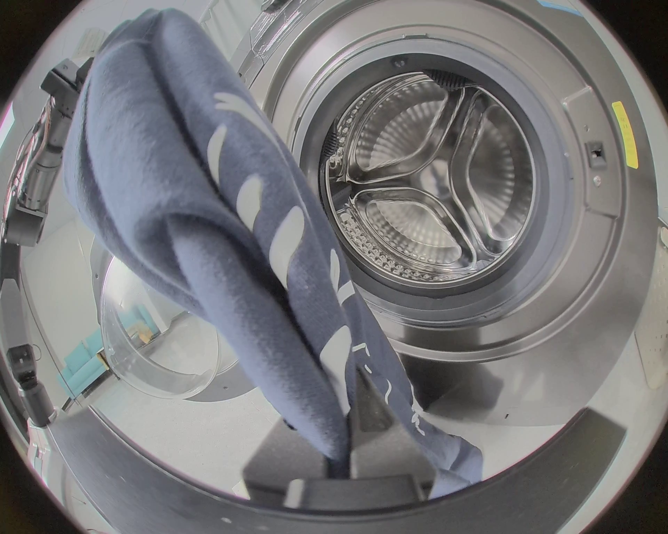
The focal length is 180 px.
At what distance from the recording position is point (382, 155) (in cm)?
42.1

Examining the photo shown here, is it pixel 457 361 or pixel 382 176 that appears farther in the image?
pixel 382 176

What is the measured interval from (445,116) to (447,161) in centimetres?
10.2

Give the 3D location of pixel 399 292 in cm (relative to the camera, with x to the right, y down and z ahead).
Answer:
(10.6, 4.4, 28.8)

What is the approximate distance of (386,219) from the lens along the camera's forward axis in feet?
1.689

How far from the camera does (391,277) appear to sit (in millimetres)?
316

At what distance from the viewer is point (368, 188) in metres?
0.489

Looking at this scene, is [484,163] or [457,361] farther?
[484,163]

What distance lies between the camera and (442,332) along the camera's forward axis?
0.711 ft

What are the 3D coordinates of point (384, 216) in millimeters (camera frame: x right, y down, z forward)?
(147, -146, 512)

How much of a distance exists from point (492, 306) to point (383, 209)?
407 millimetres

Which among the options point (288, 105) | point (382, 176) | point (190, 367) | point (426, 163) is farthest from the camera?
point (382, 176)

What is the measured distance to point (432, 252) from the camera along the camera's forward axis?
1.526 feet

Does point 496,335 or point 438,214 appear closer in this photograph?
point 496,335

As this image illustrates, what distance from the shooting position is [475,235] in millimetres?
375

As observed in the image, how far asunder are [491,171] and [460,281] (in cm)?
27.4

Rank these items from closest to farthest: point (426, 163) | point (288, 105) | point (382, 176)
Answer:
1. point (288, 105)
2. point (426, 163)
3. point (382, 176)

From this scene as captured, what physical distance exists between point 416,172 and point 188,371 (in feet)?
2.201

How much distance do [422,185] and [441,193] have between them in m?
0.048

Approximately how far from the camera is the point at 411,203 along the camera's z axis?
17.23 inches

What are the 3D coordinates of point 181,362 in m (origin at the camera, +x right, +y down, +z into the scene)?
(-0.306, 0.192, 0.265)

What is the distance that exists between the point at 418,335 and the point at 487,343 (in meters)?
0.098

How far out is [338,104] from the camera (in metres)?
0.179
